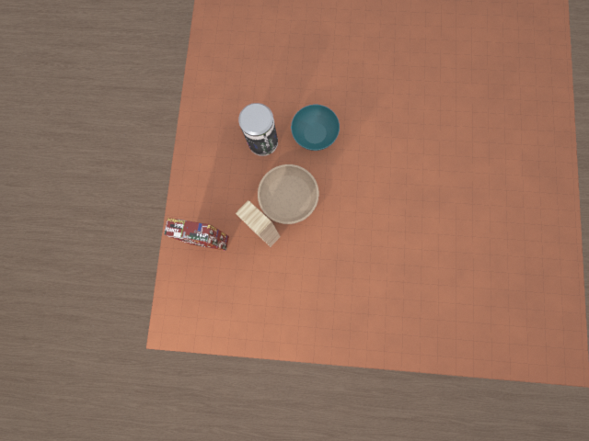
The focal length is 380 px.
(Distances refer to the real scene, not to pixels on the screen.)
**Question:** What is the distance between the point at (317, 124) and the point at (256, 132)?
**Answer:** 182 mm.

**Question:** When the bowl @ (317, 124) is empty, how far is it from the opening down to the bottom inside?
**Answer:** 32 mm.

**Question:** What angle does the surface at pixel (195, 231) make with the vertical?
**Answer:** 90 degrees.

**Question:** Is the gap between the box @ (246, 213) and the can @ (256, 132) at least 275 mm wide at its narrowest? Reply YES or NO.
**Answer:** NO.

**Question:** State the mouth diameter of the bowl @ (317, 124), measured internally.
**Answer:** 100 mm.

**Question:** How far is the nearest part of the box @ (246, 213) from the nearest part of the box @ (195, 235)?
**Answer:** 51 mm.

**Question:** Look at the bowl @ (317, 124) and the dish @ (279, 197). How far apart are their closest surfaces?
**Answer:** 41 mm.

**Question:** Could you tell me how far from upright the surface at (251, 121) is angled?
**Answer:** 90 degrees.

